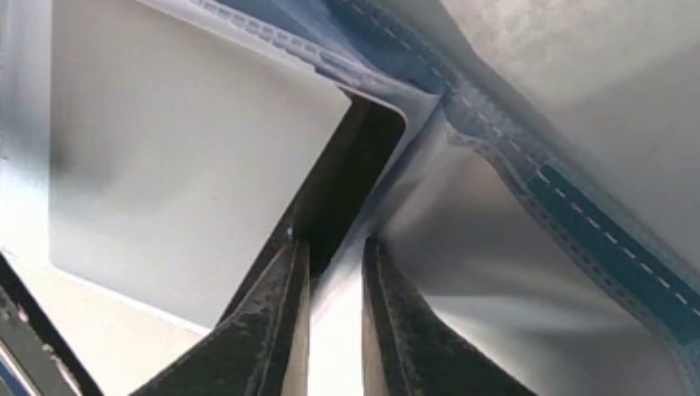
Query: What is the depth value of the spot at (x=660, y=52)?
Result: 3.9in
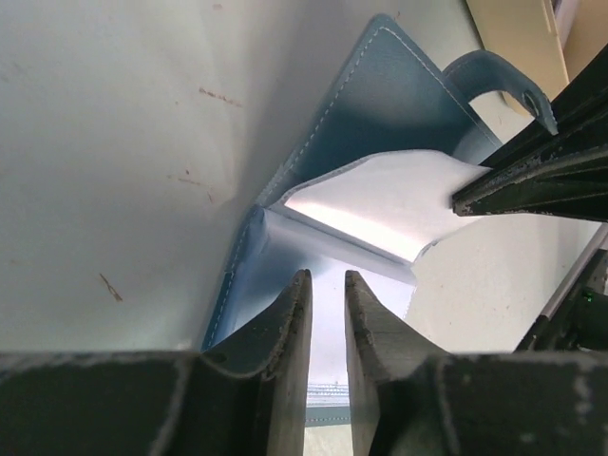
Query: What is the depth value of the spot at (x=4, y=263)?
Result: 4.1in
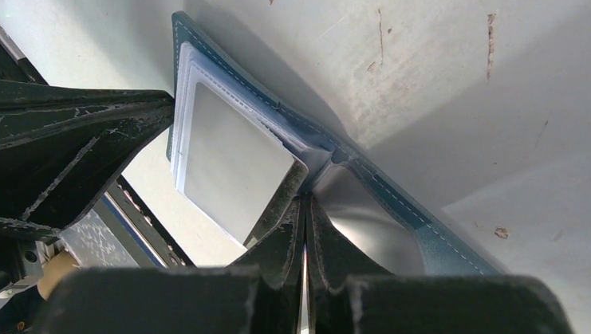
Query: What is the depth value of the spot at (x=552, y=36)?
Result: 2.9in
